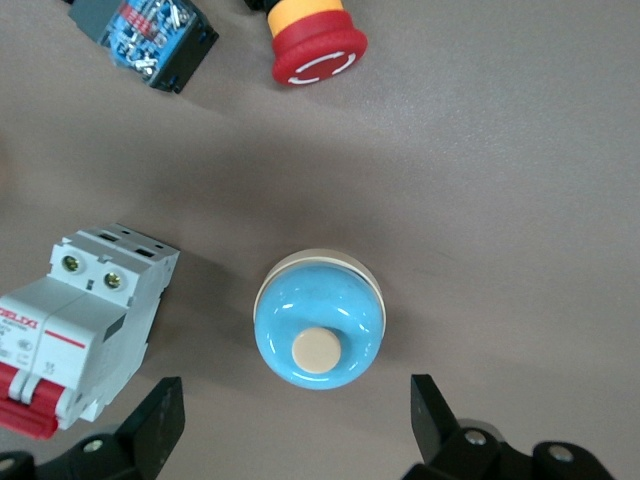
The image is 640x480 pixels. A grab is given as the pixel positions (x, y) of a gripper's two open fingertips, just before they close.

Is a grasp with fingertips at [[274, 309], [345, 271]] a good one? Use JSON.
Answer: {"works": false, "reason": "too_narrow"}

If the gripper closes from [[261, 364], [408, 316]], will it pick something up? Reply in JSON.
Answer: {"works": true}

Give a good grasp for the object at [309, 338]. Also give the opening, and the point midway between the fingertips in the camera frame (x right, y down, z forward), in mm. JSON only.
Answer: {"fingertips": [[239, 299], [403, 320]], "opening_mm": 79, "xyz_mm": [0, 33, 184]}

